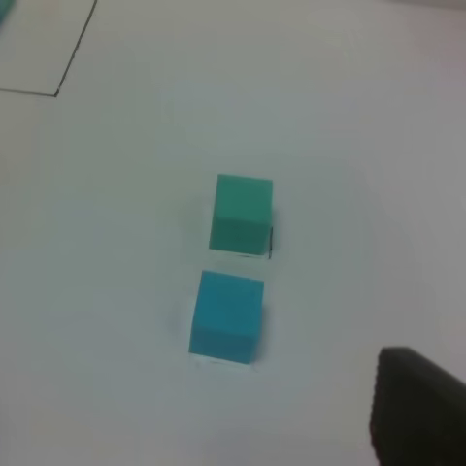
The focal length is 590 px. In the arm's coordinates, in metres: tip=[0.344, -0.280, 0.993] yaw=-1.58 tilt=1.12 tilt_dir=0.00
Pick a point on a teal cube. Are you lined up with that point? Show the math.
Teal cube: pixel (243, 214)
Going straight down, the gripper lands: below the picture
Offset right in the picture ~ 0.064 m
Offset up in the picture ~ 0.222 m
Picture right, in the arm's axes = (cos(yaw), sin(yaw)) = (cos(-1.58), sin(-1.58)) = (-0.009, -1.000)
Picture up, in the arm's axes = (-sin(yaw), cos(yaw)) = (1.000, -0.009)
Move = offset right * picture right + offset up * picture up = 0.064 * (-0.009, -1.000) + 0.222 * (1.000, -0.009) = (0.221, -0.066) m
Goal = tip + move = (0.344, -0.280) + (0.221, -0.066) = (0.565, -0.346) m
Distance to move = sqrt(0.221**2 + (-0.066)**2) = 0.231 m
Lined up (within 0.02 m)? 0.231 >= 0.02, so no
